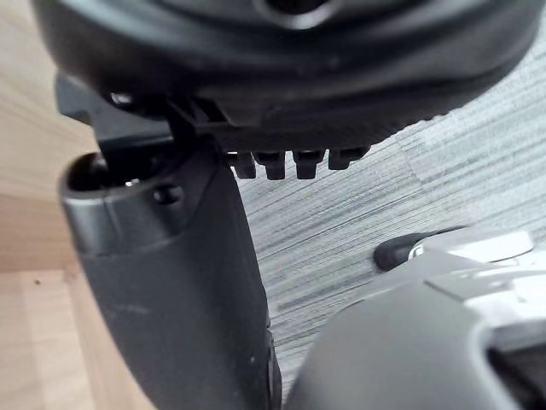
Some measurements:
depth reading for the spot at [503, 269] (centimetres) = 10.6
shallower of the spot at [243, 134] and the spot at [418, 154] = spot at [243, 134]
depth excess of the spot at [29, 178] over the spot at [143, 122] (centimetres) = 30.7
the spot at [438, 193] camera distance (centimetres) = 51.2
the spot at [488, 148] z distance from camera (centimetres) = 49.3
